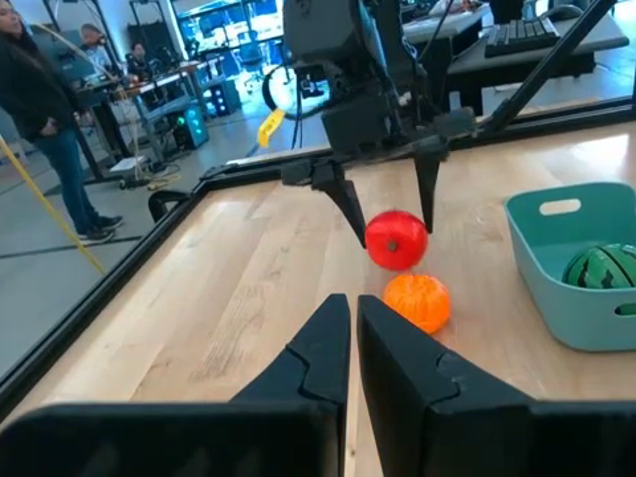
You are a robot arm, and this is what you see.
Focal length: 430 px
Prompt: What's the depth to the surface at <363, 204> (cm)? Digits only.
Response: 59.9

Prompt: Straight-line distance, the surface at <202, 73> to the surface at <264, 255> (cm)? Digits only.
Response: 455.4

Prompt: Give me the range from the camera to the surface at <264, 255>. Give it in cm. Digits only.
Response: 52.7

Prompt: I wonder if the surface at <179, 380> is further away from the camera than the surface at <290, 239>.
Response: No.

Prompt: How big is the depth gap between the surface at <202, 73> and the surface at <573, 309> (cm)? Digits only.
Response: 427.9

